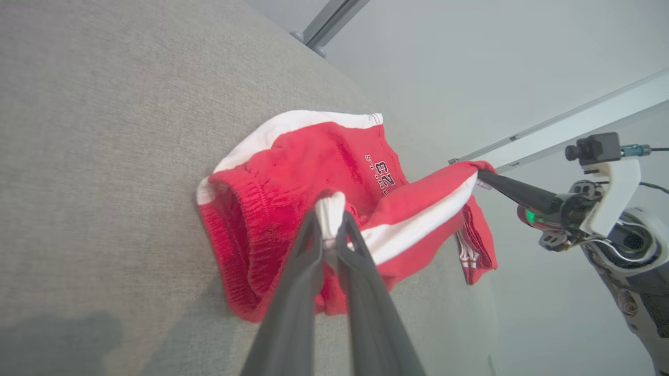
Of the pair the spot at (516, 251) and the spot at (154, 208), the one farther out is the spot at (516, 251).
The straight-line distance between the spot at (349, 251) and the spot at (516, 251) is 125.4 cm.
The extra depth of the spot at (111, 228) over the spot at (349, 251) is 4.6 cm.
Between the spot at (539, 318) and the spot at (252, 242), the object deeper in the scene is the spot at (539, 318).
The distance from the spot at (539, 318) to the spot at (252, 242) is 131.7 cm.
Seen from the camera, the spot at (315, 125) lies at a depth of 26.1 cm.
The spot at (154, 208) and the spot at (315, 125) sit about 16.6 cm from each other.
